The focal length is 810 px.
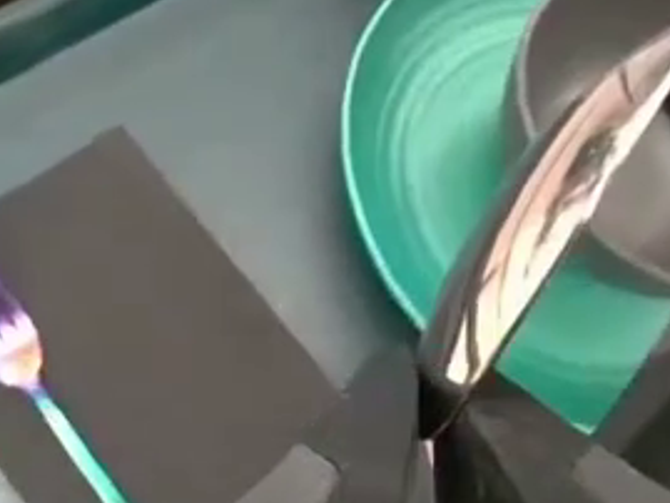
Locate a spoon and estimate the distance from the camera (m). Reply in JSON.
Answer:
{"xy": [566, 195], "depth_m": 0.093}

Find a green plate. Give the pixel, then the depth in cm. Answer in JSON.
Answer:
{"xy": [424, 110], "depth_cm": 37.1}

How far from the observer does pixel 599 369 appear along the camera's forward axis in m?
0.348

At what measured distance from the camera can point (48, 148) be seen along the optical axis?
35.2cm

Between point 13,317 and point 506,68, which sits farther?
point 506,68

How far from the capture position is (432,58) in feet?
1.231

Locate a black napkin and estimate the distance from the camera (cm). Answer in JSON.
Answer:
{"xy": [140, 295], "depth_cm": 33.1}

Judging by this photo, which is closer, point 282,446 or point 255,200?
point 282,446

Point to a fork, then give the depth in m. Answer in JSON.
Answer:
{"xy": [3, 347], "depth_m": 0.316}

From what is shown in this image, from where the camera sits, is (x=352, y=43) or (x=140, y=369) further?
(x=352, y=43)

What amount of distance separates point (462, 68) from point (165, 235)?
0.522 ft

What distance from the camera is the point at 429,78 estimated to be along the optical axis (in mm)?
374

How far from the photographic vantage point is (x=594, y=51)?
1.100 ft

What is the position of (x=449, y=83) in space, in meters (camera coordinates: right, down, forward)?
(0.054, -0.079, 0.378)

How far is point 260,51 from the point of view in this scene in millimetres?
385

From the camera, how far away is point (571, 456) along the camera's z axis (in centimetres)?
7.2

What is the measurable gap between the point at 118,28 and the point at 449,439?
13.16 inches

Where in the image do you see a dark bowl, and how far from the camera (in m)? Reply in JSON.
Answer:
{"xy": [666, 222], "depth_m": 0.345}

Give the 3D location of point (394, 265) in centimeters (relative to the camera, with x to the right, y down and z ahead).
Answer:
(2.4, 0.5, 32.5)

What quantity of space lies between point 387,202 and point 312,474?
0.279 meters

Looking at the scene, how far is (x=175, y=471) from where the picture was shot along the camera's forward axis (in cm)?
31.0

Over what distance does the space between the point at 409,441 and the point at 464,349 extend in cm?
1.7
